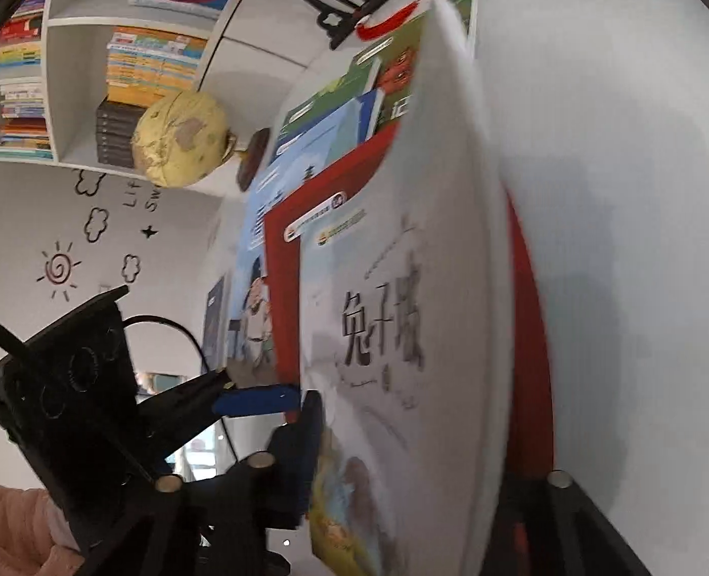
Prompt: How far away from the viewer does pixel [587, 424] sit?
Response: 7cm

Prompt: What is the depth value of pixel [563, 220]?
Response: 9cm

Prompt: What distance separates pixel [500, 69] from the camera?
Response: 12cm

Prompt: How far off is pixel [189, 276] from whoever took this picture?
Response: 168cm

Prompt: What's the camera depth reading for pixel [220, 541]?
Response: 5cm

Prompt: Identify whichever of pixel [578, 245] and pixel [322, 103] lies farther from the camera.
Response: Pixel [322, 103]

